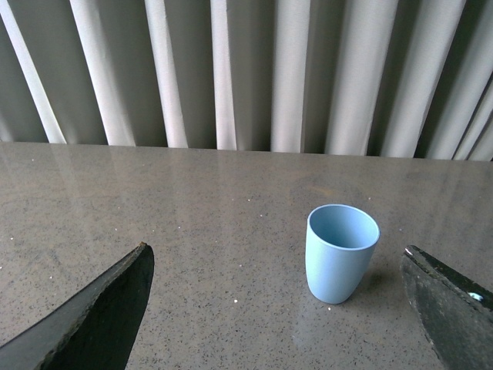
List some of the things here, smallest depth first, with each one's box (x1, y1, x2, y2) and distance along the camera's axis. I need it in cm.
light blue cup: [306, 204, 380, 304], 38.6 cm
white curtain: [0, 0, 493, 160], 64.7 cm

